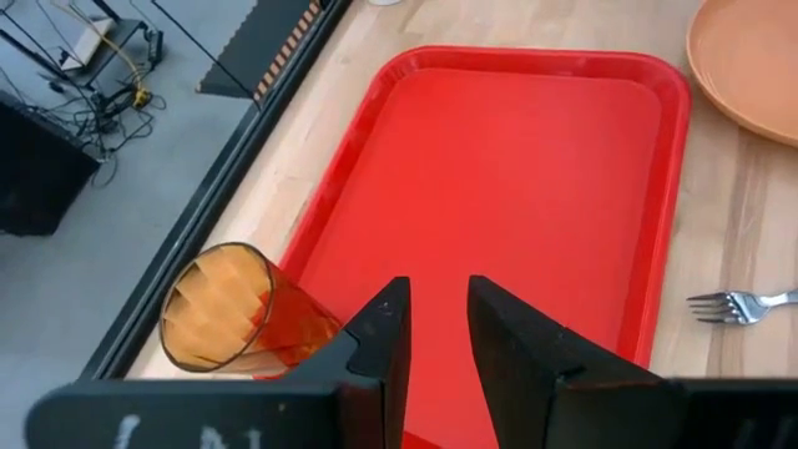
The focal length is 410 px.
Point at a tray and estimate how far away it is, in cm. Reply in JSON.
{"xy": [503, 175], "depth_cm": 43.2}
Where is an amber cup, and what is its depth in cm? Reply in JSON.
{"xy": [245, 324], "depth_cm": 32.9}
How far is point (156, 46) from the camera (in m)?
2.524
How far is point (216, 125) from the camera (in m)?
2.118
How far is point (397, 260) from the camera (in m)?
0.427
